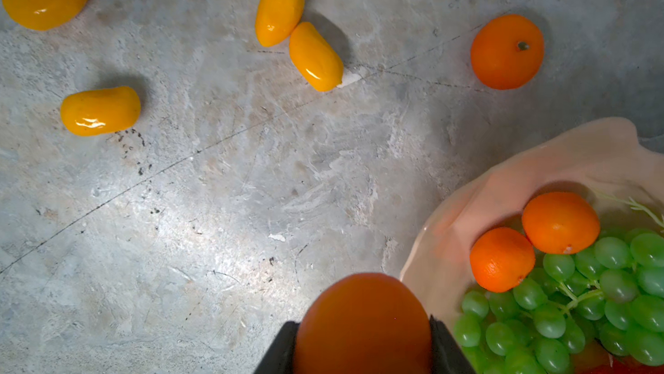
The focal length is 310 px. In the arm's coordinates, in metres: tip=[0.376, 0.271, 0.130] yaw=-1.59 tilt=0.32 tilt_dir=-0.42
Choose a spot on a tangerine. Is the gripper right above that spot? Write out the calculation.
Tangerine: pixel (363, 340)
Going straight down, the gripper lands at: (358, 338)
Error right in the image: about -0.001 m
Error up in the image: about 0.012 m
Image right, in the arm's axes = (cos(yaw), sin(yaw)) = (cos(-1.59), sin(-1.59)) = (-0.019, -1.000)
Image up, in the arm's axes = (-sin(yaw), cos(yaw)) = (1.000, -0.019)
Move = error right * image right + error up * image up = -0.001 * (-0.019, -1.000) + 0.012 * (1.000, -0.019) = (0.012, 0.001) m
Goal = tip + move = (0.376, 0.271) + (0.012, 0.001) = (0.388, 0.272) m
Distance to move = sqrt(0.012^2 + 0.001^2) = 0.012 m
Lined up (within 0.02 m)? 0.012 < 0.02, so yes
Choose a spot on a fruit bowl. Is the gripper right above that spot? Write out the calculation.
Fruit bowl: pixel (595, 160)
Going straight down, the gripper lands at: (358, 338)
Error right in the image: about 0.149 m
Error up in the image: about 0.038 m
Image right, in the arm's axes = (cos(yaw), sin(yaw)) = (cos(-1.59), sin(-1.59)) = (-0.019, -1.000)
Image up, in the arm's axes = (-sin(yaw), cos(yaw)) = (1.000, -0.019)
Move = error right * image right + error up * image up = 0.149 * (-0.019, -1.000) + 0.038 * (1.000, -0.019) = (0.035, -0.150) m
Goal = tip + move = (0.376, 0.271) + (0.035, -0.150) = (0.411, 0.121) m
Distance to move = sqrt(0.035^2 + (-0.150)^2) = 0.154 m
Lined up (within 0.02 m)? 0.154 >= 0.02, so no
